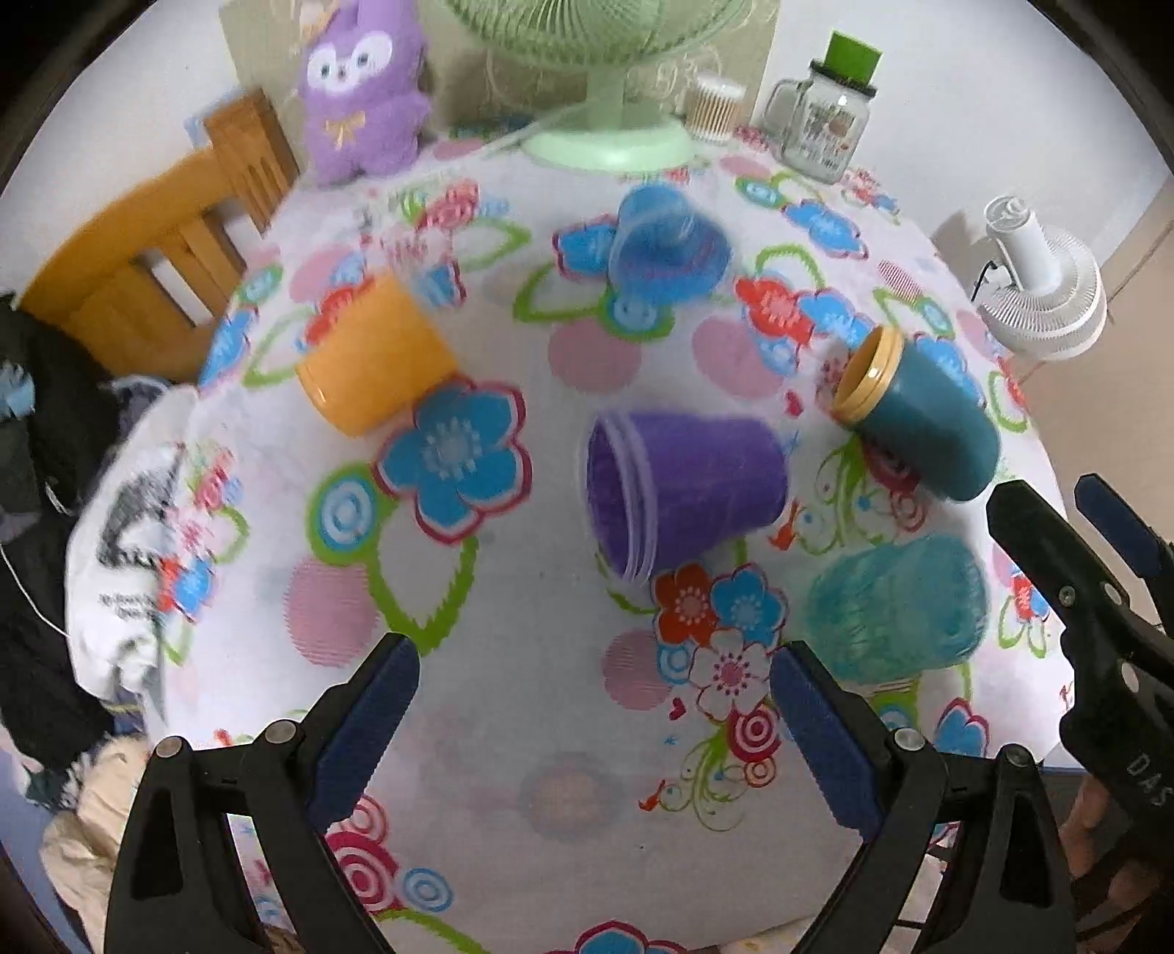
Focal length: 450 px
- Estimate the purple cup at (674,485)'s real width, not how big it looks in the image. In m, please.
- 0.058m
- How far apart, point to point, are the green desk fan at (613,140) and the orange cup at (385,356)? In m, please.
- 0.319m
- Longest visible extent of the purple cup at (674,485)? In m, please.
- 0.092m
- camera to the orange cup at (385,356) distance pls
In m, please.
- 0.187m
